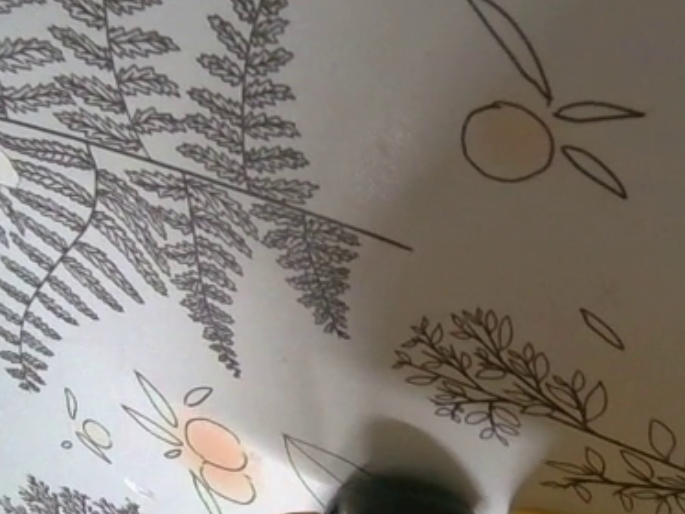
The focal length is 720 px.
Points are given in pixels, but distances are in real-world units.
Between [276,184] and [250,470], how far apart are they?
50mm

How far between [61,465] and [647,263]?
10.9 centimetres

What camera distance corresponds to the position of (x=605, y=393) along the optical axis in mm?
74

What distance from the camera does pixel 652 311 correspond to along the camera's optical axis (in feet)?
0.22

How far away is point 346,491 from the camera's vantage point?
3.93 inches

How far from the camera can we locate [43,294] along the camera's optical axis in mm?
107

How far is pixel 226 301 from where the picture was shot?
0.300ft

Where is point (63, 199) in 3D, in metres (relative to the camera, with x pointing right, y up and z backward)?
(-0.035, 0.007, -0.095)

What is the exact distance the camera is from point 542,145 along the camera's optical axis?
6.3cm

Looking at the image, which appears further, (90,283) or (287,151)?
(90,283)

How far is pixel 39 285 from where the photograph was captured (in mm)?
106

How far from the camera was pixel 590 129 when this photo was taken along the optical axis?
0.06 metres

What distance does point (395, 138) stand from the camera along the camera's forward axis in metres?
0.07

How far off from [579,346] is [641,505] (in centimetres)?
2.3

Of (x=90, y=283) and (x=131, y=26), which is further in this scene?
(x=90, y=283)

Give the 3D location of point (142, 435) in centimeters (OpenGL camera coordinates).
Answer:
(-3.1, -2.8, -11.5)

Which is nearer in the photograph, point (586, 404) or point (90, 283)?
point (586, 404)

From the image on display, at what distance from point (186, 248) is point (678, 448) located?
0.06 meters

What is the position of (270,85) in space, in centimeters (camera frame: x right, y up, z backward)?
(-0.7, 1.7, -7.3)

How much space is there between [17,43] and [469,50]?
53 mm
